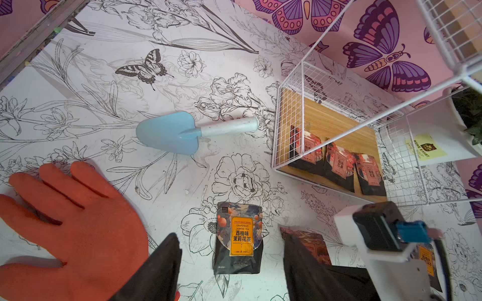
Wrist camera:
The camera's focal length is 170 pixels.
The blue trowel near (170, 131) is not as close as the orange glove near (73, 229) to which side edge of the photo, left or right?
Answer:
Left.
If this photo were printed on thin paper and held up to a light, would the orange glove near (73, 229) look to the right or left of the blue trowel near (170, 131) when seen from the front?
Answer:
Left.
